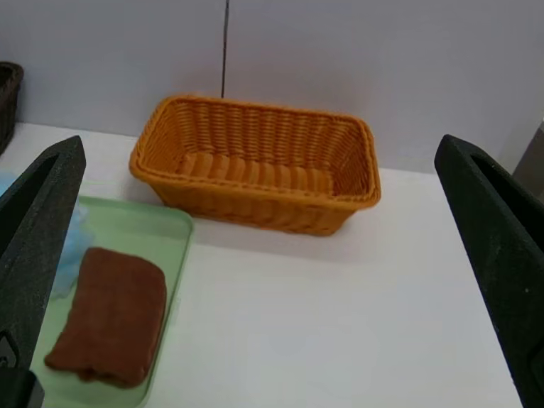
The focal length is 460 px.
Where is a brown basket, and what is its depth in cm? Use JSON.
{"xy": [263, 166], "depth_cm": 67.7}
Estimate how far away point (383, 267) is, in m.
0.546
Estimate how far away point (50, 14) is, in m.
0.626
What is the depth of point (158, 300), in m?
0.447
